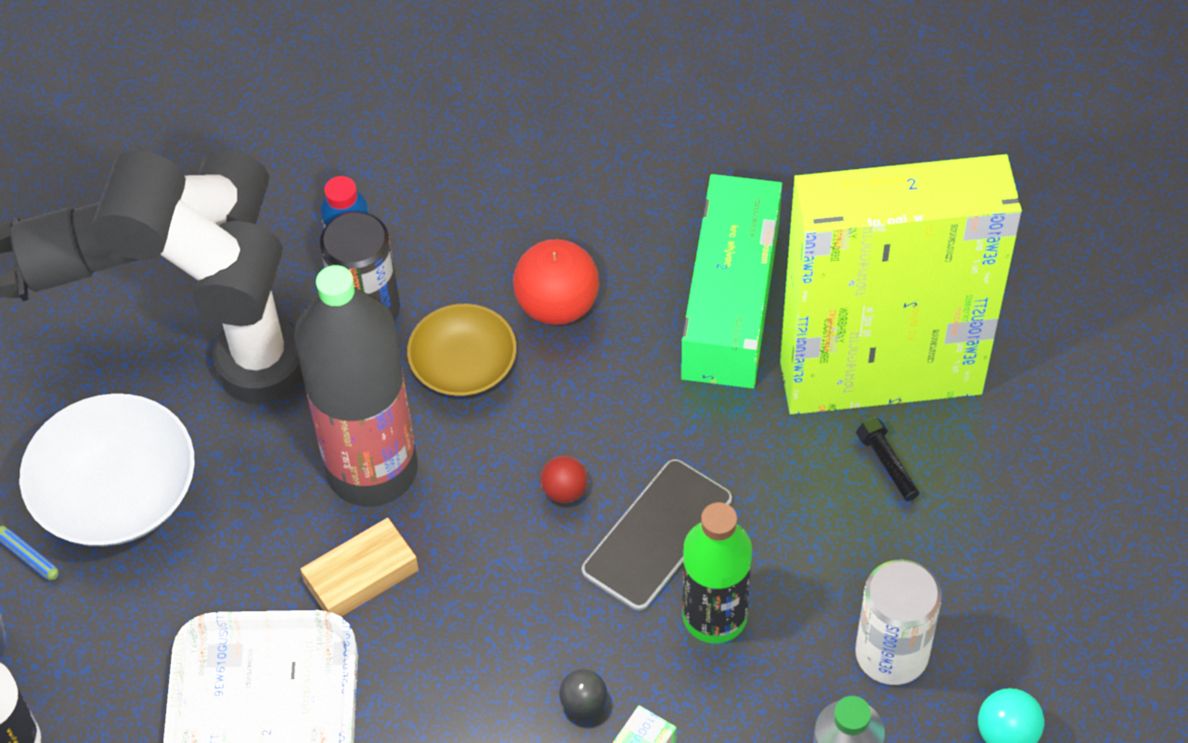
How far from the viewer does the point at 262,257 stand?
2.190m

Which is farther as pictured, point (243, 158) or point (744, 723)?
point (243, 158)

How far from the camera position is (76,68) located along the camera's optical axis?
2553mm

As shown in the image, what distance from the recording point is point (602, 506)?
2.249 meters

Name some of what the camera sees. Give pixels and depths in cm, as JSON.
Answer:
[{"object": "phone", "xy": [652, 535], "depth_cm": 222.2}, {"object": "can", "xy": [897, 621], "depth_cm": 204.3}]

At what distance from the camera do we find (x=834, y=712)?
199.7 cm

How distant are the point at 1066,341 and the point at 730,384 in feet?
1.093

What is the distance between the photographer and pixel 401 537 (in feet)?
7.242

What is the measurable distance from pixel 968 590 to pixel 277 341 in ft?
2.272

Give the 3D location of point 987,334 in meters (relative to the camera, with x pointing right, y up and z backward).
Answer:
(0.365, 0.034, -2.217)

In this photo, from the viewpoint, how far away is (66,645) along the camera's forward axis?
2.184 meters

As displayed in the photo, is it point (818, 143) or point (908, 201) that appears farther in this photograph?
point (818, 143)

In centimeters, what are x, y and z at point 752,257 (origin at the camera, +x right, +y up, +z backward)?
(15.3, 11.0, -231.3)

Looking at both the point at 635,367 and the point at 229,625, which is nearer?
the point at 229,625

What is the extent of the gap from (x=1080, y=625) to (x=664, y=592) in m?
0.380

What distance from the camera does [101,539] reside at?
2223mm

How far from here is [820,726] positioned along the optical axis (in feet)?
6.637

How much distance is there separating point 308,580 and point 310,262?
14.79 inches
